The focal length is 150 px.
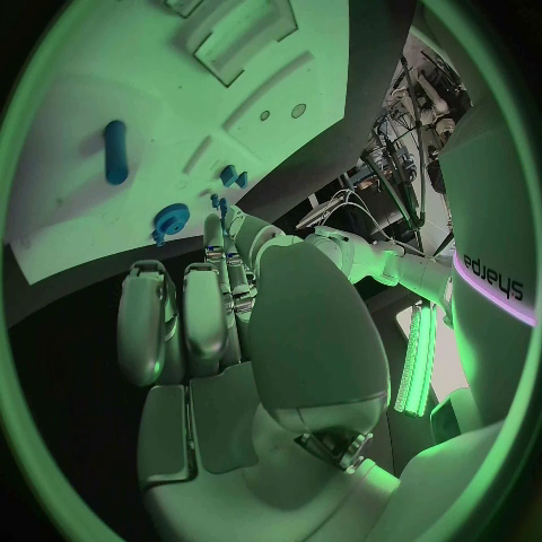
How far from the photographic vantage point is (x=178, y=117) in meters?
0.097

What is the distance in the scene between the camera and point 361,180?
3.790ft

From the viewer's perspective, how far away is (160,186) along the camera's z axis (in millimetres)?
153

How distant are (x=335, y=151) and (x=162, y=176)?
41.6cm

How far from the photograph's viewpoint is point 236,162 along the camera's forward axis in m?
0.201

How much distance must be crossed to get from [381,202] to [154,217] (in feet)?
5.543

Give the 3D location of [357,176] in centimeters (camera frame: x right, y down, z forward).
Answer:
(80.7, -66.6, 111.4)

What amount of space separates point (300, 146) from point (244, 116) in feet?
0.517

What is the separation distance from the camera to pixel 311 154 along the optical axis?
1.000 ft

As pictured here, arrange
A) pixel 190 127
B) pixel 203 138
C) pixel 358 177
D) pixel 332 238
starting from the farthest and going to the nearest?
pixel 358 177, pixel 332 238, pixel 203 138, pixel 190 127

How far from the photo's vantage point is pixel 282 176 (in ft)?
1.156

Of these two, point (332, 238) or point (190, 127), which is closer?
point (190, 127)

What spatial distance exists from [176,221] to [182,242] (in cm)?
15.7

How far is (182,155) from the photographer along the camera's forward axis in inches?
5.38

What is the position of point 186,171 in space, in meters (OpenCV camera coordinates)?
(-0.101, -0.101, 0.161)

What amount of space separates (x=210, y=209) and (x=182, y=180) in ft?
0.395

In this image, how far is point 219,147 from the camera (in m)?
0.158

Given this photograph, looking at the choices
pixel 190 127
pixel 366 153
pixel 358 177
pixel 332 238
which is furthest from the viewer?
pixel 358 177

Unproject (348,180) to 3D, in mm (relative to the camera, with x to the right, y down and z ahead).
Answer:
(701, -619, 1109)

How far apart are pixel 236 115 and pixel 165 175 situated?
0.099 metres

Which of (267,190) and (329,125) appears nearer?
(329,125)

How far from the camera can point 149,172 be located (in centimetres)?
12.3

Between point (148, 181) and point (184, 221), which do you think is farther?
point (184, 221)
